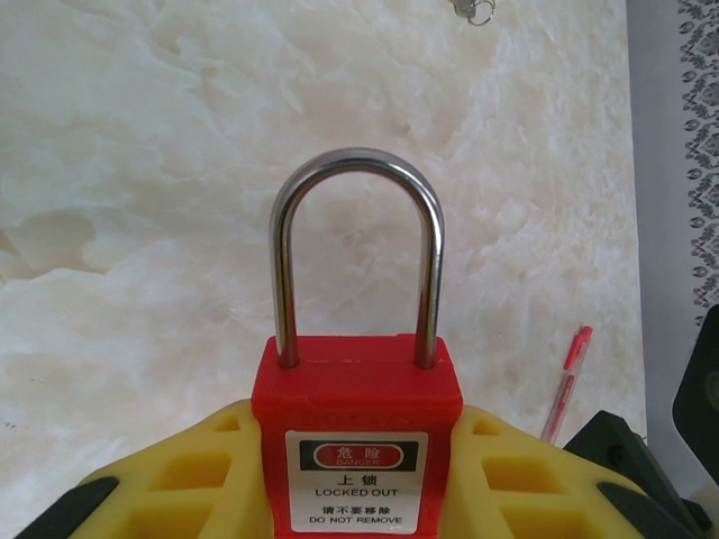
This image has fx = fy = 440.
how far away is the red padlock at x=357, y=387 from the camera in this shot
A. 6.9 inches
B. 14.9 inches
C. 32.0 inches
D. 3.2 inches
D.
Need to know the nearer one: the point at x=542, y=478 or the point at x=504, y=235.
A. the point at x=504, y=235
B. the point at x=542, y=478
B.
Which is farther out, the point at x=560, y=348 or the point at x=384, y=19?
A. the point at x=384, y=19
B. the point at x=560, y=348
B.
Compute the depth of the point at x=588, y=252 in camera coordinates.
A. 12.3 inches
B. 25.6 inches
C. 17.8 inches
C.
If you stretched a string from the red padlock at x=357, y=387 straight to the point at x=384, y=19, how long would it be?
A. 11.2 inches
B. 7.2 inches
A.
